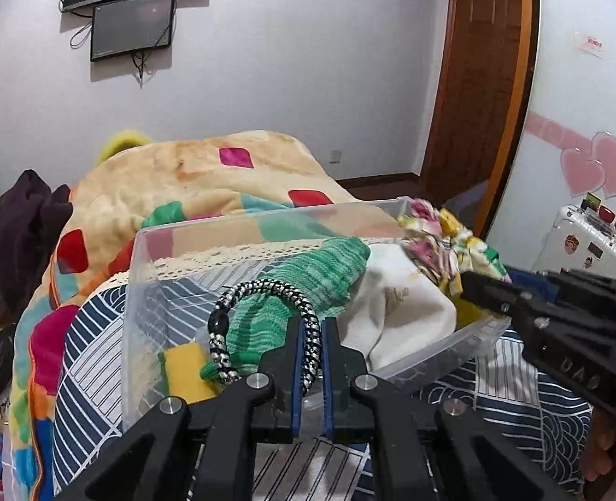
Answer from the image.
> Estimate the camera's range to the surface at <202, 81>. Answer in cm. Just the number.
115
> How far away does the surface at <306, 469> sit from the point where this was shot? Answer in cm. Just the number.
13
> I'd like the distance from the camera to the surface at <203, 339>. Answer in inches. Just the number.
6
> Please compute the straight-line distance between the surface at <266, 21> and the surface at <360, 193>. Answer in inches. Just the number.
51
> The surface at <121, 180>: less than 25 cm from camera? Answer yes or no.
no
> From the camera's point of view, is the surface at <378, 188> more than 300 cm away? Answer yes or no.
no
